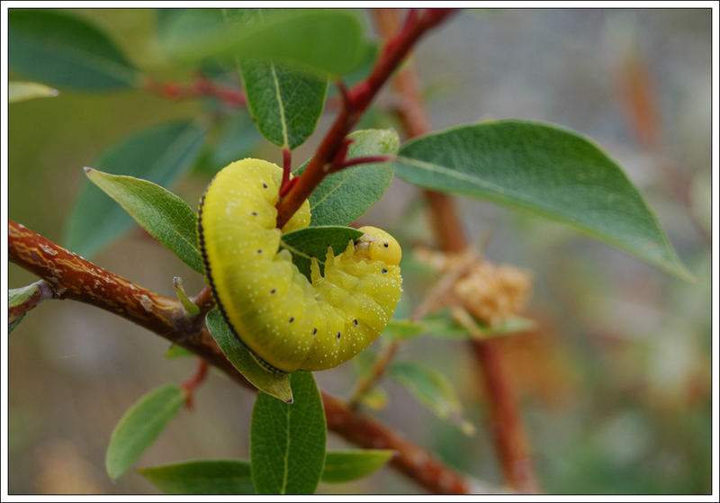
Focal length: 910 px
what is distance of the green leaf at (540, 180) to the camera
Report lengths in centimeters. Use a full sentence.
In camera coordinates, the green leaf at (540, 180) has a depth of 9.5 centimeters.

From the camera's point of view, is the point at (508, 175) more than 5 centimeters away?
Yes

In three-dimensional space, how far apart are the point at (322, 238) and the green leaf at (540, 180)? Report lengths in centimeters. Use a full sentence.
Between the point at (322, 238) and the green leaf at (540, 180), the distance is 2.4 centimeters.

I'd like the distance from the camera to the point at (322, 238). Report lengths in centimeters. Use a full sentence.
Relative to the camera, the point at (322, 238) sits at a depth of 9.0 centimeters.

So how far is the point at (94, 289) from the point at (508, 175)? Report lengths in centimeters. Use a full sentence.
The actual distance between the point at (94, 289) and the point at (508, 175) is close to 4.4 centimeters.

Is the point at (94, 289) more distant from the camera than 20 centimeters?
No

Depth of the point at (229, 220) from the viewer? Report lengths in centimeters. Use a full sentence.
The range from the camera to the point at (229, 220) is 9.0 centimeters.

